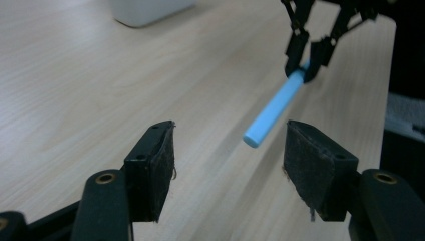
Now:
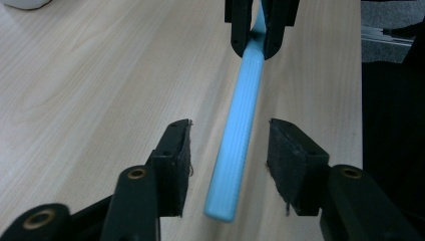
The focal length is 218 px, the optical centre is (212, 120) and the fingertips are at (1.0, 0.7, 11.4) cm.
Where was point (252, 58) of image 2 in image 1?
[295, 80]
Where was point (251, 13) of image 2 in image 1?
[302, 53]
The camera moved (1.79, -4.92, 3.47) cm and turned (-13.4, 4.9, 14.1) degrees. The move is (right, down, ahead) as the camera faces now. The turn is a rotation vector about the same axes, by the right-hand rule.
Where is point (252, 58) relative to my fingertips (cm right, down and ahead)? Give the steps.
Match in image 1: (295, 80)
Lens distortion: small
With the camera's turn undone = (295, 80) rotated by (13.4, -4.9, -14.1) degrees = (261, 8)
Parallax in y = 8 − 58 = -50 px
Pixels from centre = 8 − 120 = -112 px
Depth = (focal length × move down − pixels from centre × move ahead) / parallax = (218 × (-4.92) − (-112) × 3.47) / (-50) = (-1072.56 − (-388.64)) / (-50) = -683.92 / (-50) = 13.7 cm
Right of the camera = (x − centre x) × depth / focal length = (252 − 212) × 13.7 / 218 = 2.5 cm
Down from the camera = (y − centre y) × depth / focal length = (58 − 120) × 13.7 / 218 = -3.9 cm
Offset = (right, down, depth) − fingertips = (2.5, -3.9, 13.7) − (1.0, 0.7, 11.4) = (1.5, -4.6, 2.3) cm
Between the fingers? no
